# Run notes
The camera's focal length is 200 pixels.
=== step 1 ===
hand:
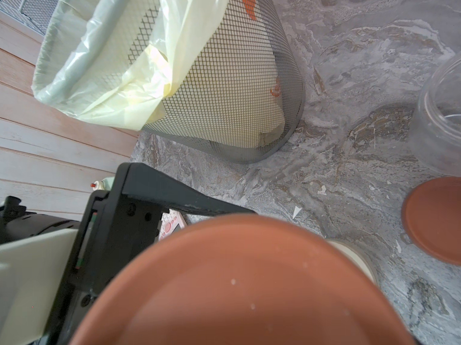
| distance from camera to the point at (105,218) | 11.9 cm |
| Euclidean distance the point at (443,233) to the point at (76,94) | 35.6 cm |
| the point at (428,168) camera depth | 22.5 cm |
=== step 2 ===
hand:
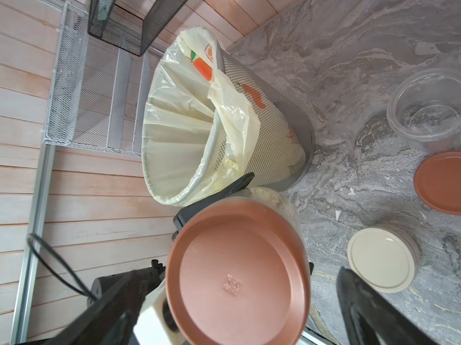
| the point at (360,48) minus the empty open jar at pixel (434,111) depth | 8.3 cm |
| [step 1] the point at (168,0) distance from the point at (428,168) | 30.4 cm |
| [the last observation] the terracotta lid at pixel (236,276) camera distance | 10.9 cm |
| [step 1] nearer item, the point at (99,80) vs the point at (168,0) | the point at (168,0) |
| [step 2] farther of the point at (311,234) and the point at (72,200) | the point at (72,200) |
